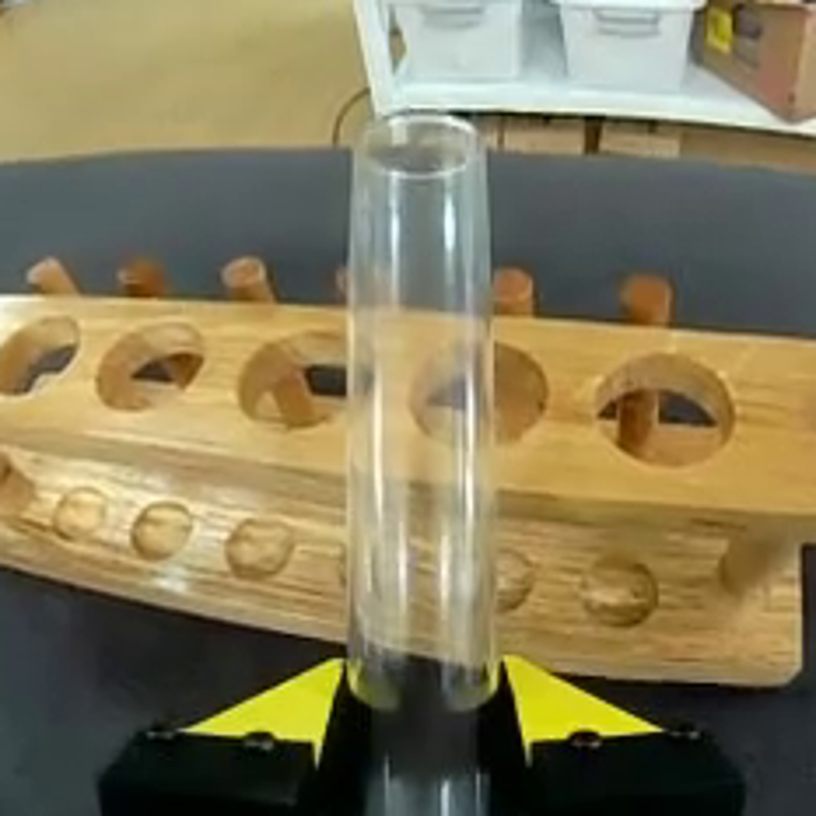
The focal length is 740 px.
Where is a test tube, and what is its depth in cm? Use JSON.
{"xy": [418, 344], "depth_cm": 10.5}
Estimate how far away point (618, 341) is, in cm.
11.9
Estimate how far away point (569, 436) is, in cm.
10.8
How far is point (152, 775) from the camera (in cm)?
6.8
